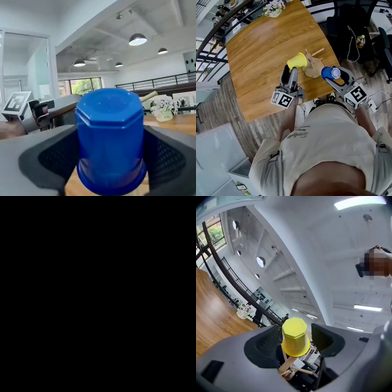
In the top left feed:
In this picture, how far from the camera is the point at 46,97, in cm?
227.8 cm
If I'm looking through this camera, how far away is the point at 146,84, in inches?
252.7 in
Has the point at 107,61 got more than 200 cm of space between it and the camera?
Yes
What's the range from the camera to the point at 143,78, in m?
6.498 m
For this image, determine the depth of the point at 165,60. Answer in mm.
5403 mm
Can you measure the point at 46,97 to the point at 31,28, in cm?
145.8 cm
